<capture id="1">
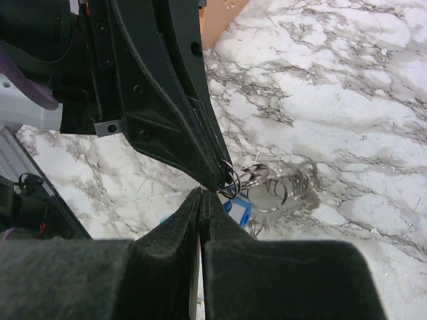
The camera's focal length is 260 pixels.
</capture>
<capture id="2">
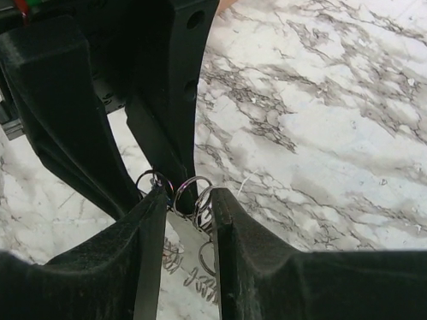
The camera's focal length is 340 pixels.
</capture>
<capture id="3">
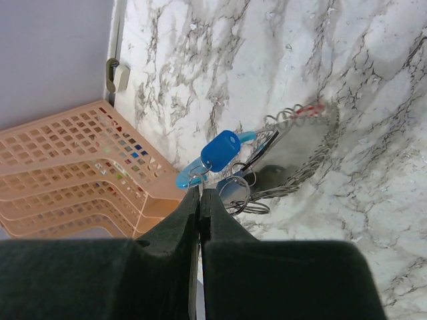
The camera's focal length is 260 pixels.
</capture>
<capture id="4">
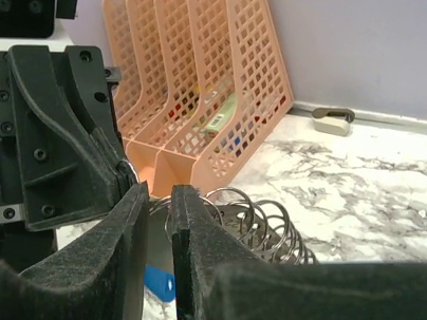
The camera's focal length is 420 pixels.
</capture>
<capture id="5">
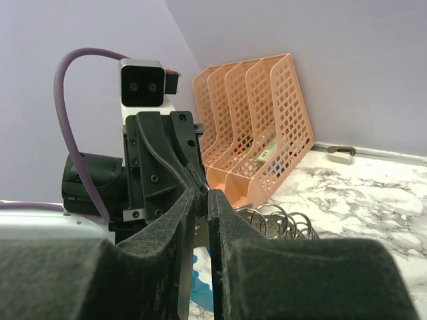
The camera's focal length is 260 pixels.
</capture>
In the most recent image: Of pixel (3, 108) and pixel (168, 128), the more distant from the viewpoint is pixel (3, 108).
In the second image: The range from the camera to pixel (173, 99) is 139 mm.
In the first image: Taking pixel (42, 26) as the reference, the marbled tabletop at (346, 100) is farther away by 224 mm.
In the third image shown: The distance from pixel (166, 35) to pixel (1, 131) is 348 mm.
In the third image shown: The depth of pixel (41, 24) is 407 mm.
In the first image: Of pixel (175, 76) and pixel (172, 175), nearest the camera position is pixel (175, 76).
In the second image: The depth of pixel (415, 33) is 472 mm.
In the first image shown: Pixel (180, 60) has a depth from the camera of 150 mm.
